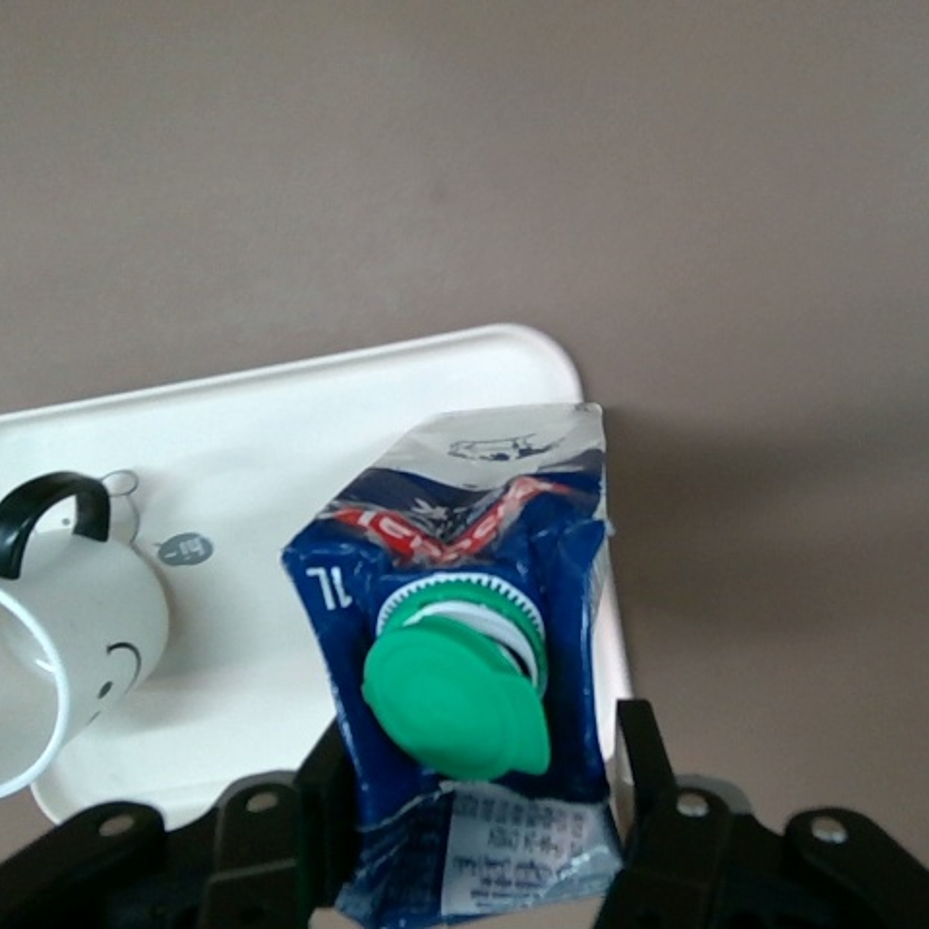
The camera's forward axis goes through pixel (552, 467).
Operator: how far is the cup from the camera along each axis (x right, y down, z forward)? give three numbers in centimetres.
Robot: (-18.3, 5.8, 26.8)
